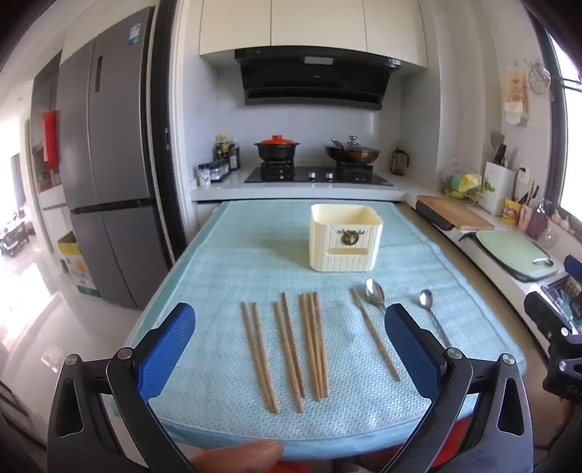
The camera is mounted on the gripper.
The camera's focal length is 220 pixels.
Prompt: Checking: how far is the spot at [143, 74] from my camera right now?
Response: 632 mm

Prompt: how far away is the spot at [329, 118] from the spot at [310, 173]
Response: 557 mm

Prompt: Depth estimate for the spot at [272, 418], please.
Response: 224 mm

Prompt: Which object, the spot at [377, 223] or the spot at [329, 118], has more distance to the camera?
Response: the spot at [329, 118]

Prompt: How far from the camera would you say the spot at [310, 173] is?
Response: 1075 mm

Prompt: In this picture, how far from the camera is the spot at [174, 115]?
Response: 739 mm

